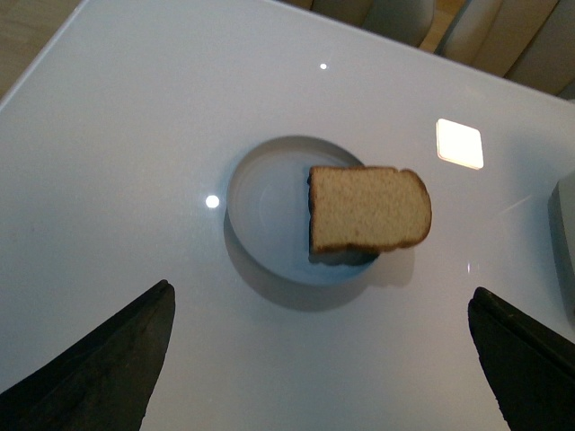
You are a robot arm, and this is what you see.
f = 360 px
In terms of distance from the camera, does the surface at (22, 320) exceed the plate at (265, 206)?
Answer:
no
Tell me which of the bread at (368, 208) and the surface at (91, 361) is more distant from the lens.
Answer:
The bread at (368, 208) is deeper.
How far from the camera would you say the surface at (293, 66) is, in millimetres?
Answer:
551 millimetres or so.
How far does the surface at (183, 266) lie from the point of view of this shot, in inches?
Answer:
Around 14.4 inches.
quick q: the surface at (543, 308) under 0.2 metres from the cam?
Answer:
no
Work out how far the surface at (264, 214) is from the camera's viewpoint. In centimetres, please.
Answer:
41.0 centimetres or so.
